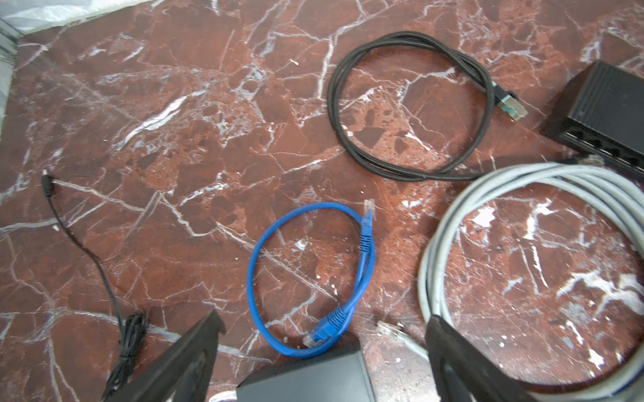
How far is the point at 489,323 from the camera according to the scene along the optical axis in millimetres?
189

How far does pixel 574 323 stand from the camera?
183 millimetres

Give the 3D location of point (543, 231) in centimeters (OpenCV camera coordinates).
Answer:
(19.9, 2.6, 20.1)

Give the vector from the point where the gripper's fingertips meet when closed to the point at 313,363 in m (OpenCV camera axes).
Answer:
(-0.005, 0.069, 0.083)

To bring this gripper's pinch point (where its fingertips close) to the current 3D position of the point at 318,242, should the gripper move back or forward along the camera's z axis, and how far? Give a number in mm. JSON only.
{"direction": "forward", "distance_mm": 126}

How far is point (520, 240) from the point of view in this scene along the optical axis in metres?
0.202

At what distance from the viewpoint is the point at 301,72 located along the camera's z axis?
0.877 feet

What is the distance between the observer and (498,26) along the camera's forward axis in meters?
0.254

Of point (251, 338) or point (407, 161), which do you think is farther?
point (407, 161)

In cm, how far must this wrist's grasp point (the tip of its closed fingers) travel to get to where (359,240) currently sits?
12.9

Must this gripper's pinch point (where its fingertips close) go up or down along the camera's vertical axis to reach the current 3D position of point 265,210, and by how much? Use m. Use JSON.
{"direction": "up", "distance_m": 0.041}

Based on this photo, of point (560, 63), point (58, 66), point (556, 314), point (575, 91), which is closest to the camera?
point (556, 314)

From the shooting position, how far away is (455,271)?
0.662 feet

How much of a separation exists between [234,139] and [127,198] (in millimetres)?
134

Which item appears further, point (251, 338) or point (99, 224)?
point (99, 224)

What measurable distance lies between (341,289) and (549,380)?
6.76 inches

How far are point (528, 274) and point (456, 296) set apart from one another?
0.207ft

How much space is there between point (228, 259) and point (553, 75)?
378 mm

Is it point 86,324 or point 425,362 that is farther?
point 86,324

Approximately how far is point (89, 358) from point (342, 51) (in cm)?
40.0

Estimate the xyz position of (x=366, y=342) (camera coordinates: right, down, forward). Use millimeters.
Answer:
(40, 116, 197)

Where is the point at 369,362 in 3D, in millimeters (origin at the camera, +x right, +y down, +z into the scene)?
(42, 130, 193)

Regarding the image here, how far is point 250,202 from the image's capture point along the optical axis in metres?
0.236

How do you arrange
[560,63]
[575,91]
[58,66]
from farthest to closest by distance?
[58,66] > [560,63] > [575,91]

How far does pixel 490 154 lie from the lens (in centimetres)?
22.3

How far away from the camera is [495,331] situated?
0.615 ft

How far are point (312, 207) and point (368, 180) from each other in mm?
62
